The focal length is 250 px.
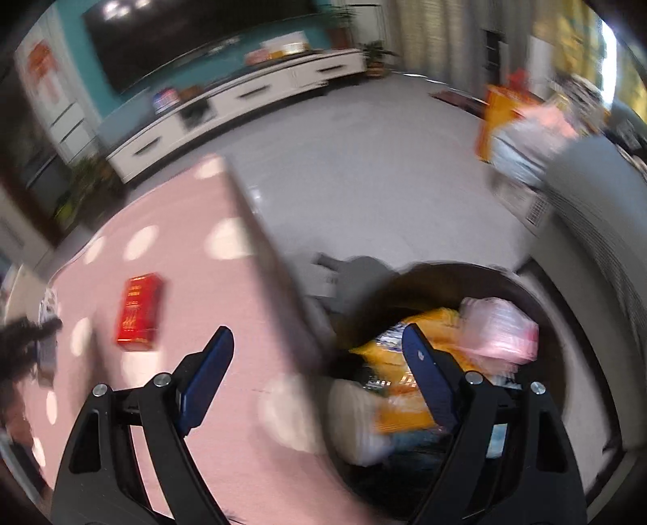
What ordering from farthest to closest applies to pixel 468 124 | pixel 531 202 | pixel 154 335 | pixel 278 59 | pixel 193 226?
pixel 278 59
pixel 468 124
pixel 531 202
pixel 193 226
pixel 154 335

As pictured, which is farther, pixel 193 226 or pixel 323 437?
pixel 193 226

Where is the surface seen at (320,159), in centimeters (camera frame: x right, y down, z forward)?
(0.0, -46.6, 106.3)

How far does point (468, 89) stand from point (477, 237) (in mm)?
1605

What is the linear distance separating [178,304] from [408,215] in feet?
2.406

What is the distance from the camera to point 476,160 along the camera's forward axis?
89.6 centimetres

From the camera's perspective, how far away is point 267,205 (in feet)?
3.122

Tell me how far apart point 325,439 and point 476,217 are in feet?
2.748

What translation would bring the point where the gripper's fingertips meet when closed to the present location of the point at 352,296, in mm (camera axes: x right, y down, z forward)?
(49, 18, 268)

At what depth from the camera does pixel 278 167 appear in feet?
3.588

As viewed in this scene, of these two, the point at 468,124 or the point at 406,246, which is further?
the point at 468,124

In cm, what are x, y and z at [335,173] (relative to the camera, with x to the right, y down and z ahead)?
(6.2, -37.1, 98.6)

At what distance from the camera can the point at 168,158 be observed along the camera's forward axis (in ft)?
4.820

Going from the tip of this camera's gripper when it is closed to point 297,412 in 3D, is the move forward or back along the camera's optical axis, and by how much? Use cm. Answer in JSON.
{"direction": "forward", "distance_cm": 3.2}

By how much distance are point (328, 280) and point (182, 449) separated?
26.31 inches

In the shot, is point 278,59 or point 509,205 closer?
point 509,205

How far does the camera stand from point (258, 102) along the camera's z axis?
145.2cm

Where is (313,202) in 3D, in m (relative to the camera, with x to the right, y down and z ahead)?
(-0.025, -0.222, 0.904)

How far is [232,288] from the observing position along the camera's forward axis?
236 millimetres

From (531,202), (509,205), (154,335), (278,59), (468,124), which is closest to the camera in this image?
(154,335)

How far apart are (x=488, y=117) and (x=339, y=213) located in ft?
2.554

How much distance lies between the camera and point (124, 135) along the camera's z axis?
46.84 inches

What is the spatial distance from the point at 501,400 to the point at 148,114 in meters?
2.009

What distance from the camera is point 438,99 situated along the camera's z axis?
134.6 cm

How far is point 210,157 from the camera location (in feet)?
1.385

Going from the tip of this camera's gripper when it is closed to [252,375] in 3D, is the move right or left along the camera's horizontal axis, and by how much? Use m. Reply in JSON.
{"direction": "left", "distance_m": 0.057}

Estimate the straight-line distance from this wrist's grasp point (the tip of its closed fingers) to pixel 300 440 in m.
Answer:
0.097
